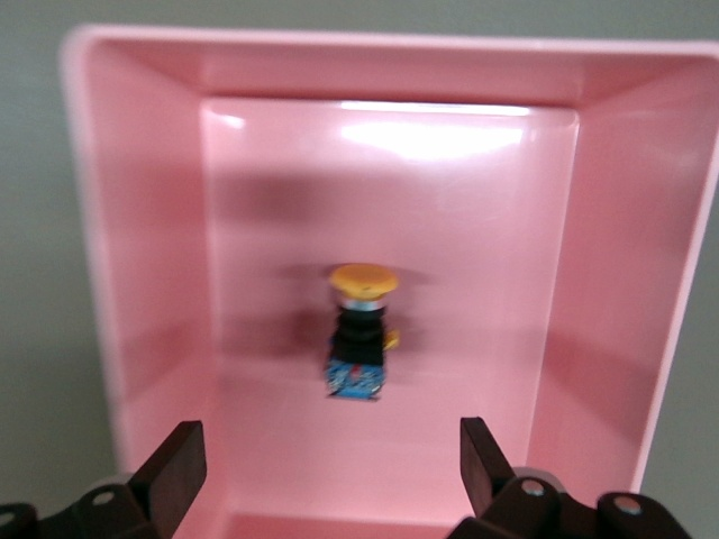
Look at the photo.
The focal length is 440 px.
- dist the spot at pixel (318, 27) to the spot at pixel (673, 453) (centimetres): 37.0
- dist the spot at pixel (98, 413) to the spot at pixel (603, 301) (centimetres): 34.3
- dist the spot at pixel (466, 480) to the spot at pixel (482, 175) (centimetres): 17.7
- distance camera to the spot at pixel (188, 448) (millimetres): 136
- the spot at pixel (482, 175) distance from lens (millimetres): 261
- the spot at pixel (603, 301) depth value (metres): 0.226
